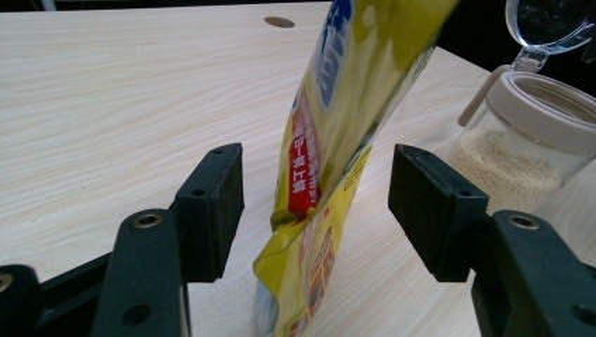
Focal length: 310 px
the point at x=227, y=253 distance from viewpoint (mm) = 89
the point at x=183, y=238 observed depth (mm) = 78
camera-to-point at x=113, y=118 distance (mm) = 248
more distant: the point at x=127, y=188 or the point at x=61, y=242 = point at x=127, y=188
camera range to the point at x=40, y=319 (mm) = 60
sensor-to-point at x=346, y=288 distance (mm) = 178
